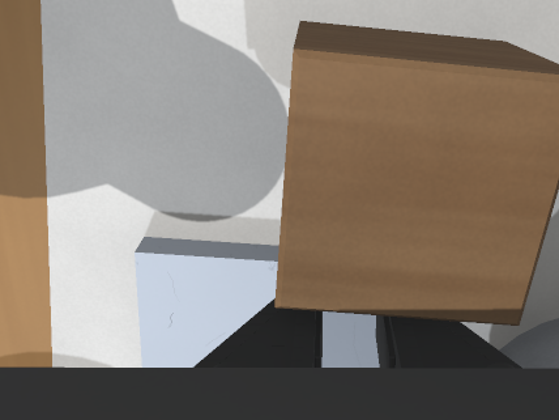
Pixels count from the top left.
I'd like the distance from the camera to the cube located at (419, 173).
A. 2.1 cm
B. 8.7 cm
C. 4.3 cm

B

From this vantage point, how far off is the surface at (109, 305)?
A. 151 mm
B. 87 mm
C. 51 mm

A

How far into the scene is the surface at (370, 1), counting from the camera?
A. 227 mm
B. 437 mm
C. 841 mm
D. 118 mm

D

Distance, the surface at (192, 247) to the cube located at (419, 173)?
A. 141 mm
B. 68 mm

B

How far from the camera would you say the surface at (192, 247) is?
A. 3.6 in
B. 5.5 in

B

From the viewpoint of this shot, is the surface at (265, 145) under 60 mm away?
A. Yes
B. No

B

